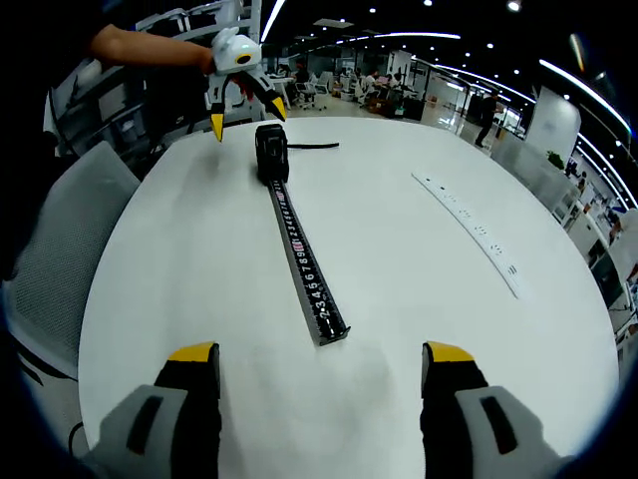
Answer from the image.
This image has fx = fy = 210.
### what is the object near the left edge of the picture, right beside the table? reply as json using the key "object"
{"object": "chair"}

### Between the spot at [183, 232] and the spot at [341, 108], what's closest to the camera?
The spot at [183, 232].

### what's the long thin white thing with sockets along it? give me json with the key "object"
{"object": "power strip"}

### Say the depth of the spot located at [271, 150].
~27.7 centimetres.

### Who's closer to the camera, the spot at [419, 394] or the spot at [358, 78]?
The spot at [419, 394].

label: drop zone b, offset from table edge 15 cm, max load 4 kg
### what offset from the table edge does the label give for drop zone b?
the label gives an offset of 15 cm.

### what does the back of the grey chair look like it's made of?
it looks like it's made of mesh fabric.

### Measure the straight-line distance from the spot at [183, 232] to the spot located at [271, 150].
~16.9 centimetres.

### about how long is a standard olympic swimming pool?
a standard olympic swimming pool is 50 metres long.

